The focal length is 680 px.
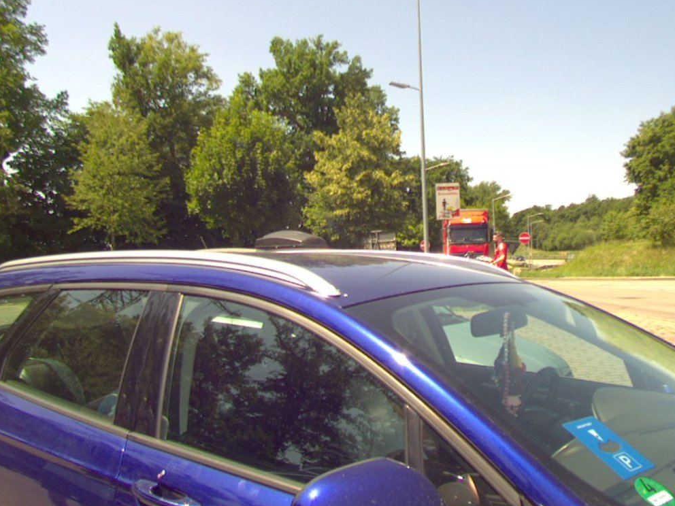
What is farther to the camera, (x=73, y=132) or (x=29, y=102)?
(x=73, y=132)

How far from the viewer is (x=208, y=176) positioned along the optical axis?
34510 mm

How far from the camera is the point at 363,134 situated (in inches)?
947

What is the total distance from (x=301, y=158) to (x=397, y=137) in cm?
4517

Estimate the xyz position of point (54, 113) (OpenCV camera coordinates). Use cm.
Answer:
(-1791, -860, 4246)

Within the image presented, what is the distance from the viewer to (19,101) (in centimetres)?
3572

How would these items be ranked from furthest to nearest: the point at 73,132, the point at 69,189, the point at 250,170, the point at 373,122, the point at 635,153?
the point at 635,153 > the point at 73,132 > the point at 69,189 > the point at 250,170 > the point at 373,122

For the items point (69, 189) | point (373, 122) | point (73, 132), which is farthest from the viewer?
point (73, 132)

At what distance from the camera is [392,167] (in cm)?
2460

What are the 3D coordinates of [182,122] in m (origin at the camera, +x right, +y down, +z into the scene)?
(-11.57, -9.48, 50.09)

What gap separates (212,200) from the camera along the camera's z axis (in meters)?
34.6

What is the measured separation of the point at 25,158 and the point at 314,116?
37242 mm

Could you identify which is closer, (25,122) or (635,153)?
(25,122)

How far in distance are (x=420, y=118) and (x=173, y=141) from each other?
29395 millimetres

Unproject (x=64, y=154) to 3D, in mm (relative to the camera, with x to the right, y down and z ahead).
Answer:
(-15786, -5560, 38742)

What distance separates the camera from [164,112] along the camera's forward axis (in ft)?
154

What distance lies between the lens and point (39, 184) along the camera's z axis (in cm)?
3730

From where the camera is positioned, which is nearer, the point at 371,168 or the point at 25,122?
the point at 371,168

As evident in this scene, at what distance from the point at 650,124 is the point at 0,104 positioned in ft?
143

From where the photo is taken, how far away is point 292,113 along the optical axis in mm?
69956

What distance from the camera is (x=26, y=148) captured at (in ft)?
125

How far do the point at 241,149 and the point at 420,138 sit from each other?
11.5 m

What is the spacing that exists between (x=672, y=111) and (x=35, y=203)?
142 ft
